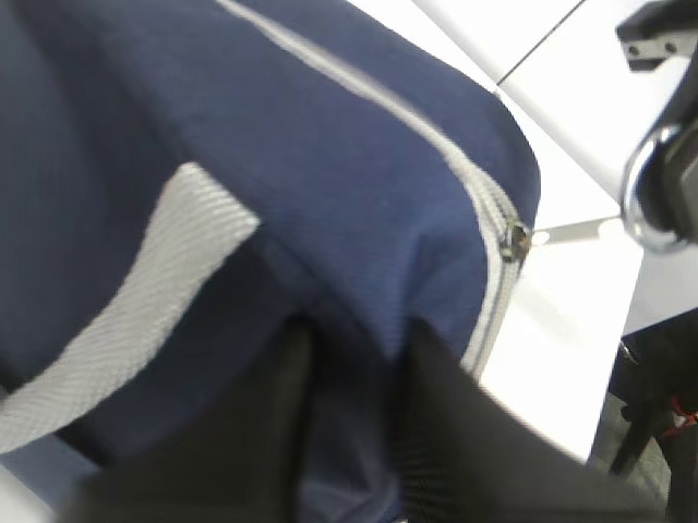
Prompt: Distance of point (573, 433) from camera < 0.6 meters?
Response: yes

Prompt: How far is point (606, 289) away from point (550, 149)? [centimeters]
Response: 17.0 centimeters

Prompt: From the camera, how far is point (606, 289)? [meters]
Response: 0.508 meters

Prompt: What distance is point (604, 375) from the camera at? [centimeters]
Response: 44.6 centimeters

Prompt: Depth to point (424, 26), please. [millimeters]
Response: 621 millimeters

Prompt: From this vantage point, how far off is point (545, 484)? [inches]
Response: 2.4 inches

